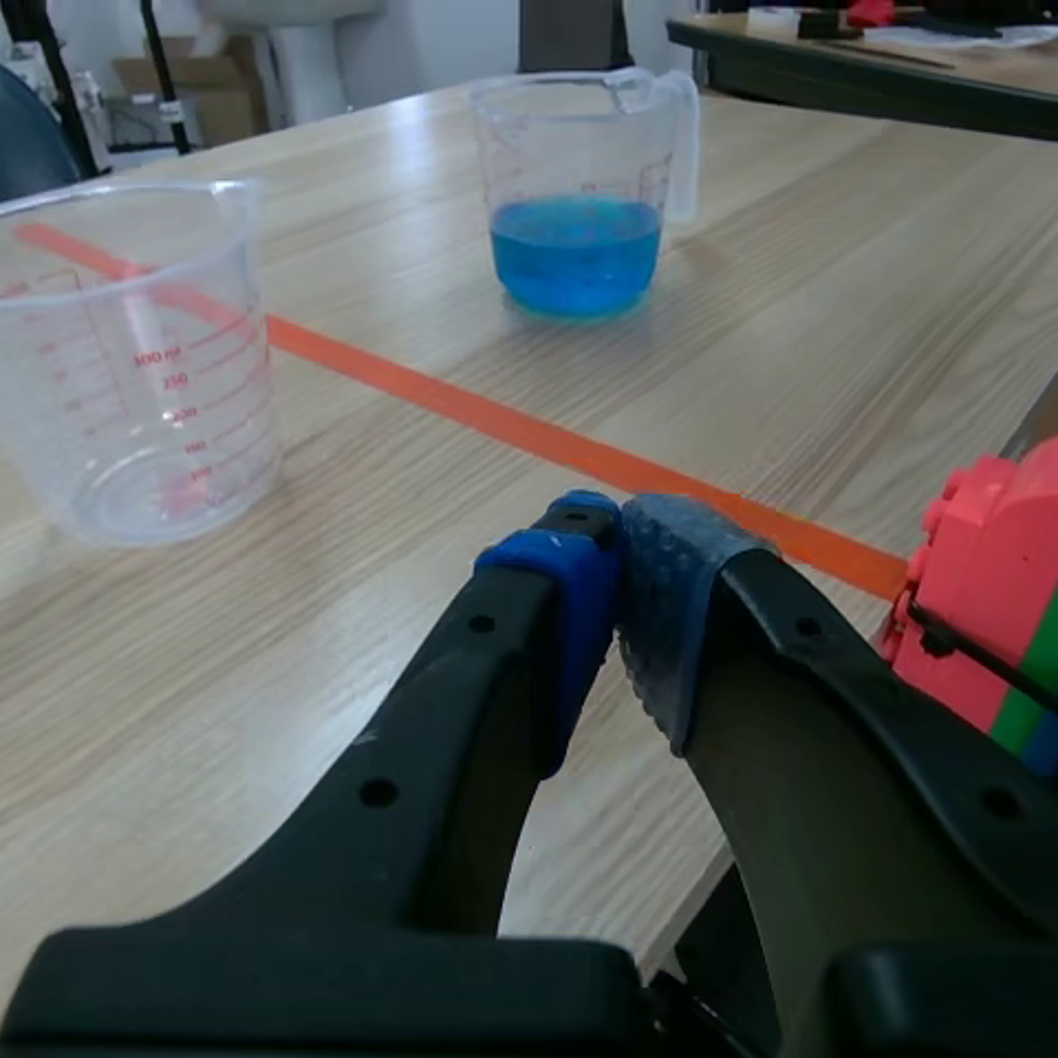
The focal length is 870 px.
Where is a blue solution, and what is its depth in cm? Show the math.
Position in the image: (576, 254)
Edges: (494, 256), (655, 256)
Apparent span = 655 − 494 = 161 px
Physical span ≈ 7.2 cm
Distance from the camera = focal length × physical span ÷ apparent span = 870 × 7.2 ÷ 161 = 38.9 cm
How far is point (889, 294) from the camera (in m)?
0.412
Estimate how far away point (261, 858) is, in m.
0.063
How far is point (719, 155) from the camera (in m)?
0.615
